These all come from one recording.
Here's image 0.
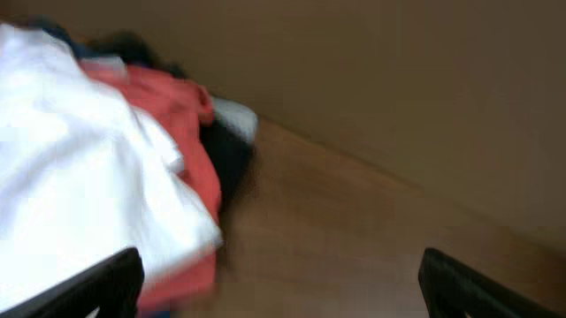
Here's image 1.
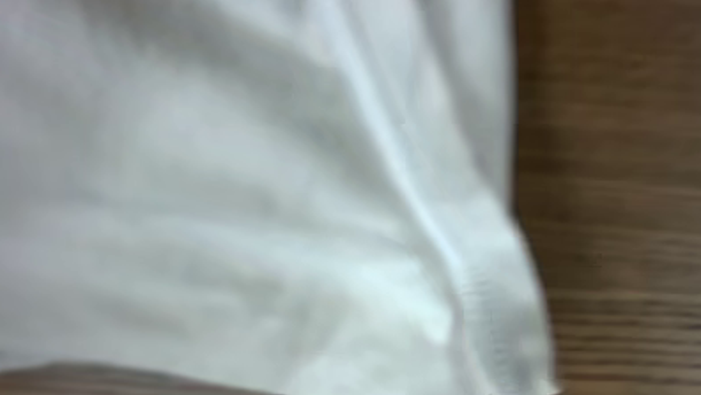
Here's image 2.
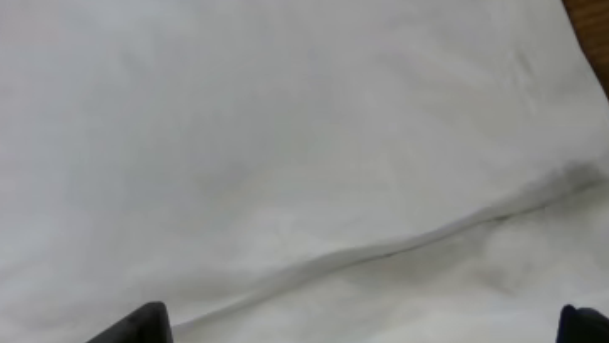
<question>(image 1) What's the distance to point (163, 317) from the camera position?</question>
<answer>191 mm</answer>
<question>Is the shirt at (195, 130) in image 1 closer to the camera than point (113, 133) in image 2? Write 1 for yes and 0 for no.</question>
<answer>1</answer>
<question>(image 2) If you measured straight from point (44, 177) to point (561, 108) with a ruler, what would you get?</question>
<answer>214 mm</answer>
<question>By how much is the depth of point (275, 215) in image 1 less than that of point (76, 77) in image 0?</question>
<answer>73 mm</answer>
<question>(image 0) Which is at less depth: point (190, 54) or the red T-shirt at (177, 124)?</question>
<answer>the red T-shirt at (177, 124)</answer>
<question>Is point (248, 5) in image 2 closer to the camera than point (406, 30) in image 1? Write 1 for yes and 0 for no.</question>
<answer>0</answer>
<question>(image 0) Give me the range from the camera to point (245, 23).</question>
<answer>333 mm</answer>
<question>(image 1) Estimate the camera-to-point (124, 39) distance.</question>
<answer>165 mm</answer>
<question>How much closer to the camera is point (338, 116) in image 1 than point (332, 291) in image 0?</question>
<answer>246 mm</answer>
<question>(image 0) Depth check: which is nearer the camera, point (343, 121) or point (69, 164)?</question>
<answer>point (69, 164)</answer>
